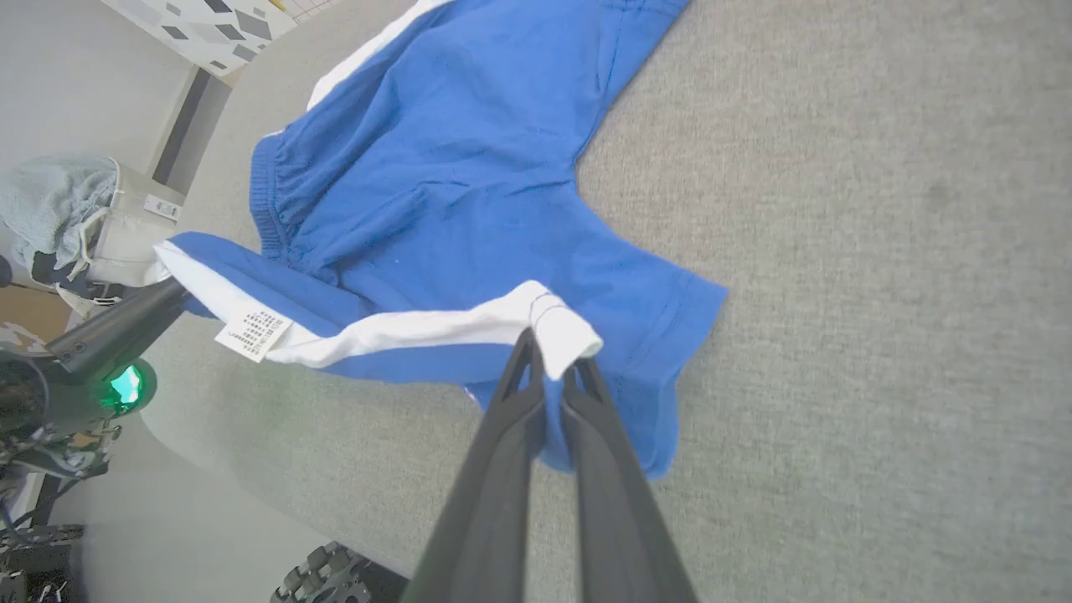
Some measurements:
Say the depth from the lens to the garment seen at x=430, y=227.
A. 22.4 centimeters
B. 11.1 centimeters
A.
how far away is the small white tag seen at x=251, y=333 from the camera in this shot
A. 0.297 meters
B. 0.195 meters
B.
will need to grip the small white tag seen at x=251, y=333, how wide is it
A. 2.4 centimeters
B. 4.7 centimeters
A.
